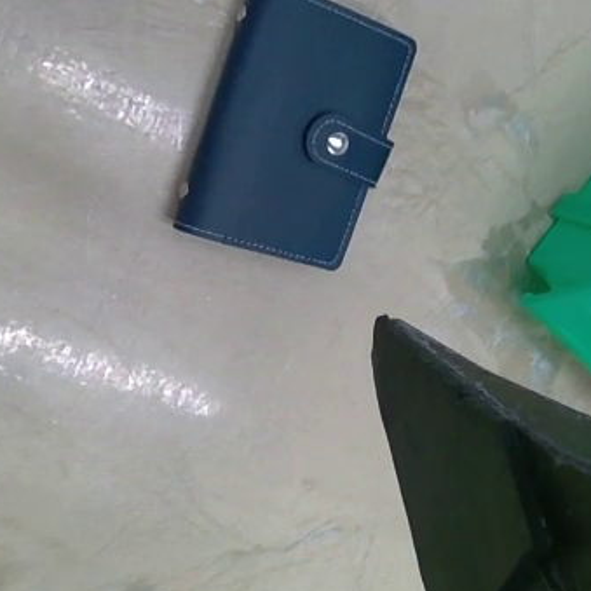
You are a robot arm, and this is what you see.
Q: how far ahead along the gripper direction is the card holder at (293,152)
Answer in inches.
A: 4.7
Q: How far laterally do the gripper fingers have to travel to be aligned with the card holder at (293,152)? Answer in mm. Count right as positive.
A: 43
